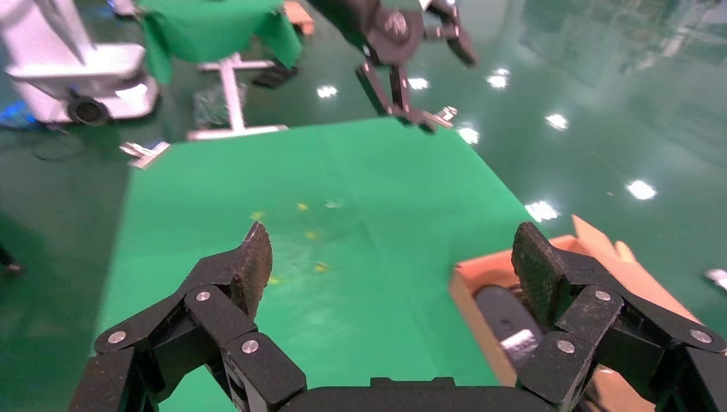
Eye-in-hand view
Given the surface at column 573, row 322 and the surface at column 64, row 50, return the one closer to the camera.
=> surface at column 573, row 322
The surface at column 56, row 256 or the surface at column 99, row 204: which one is farther away from the camera?
=> surface at column 99, row 204
closer one? the surface at column 172, row 15 / the surface at column 389, row 346
=> surface at column 389, row 346
What is the distance between the surface at column 64, row 50 and the surface at column 573, row 322, measured point to point in centimetres?
=> 231
Work out how far the surface at column 189, row 43 is from the camera's viewpoint. Measure in centimetres.
=> 147
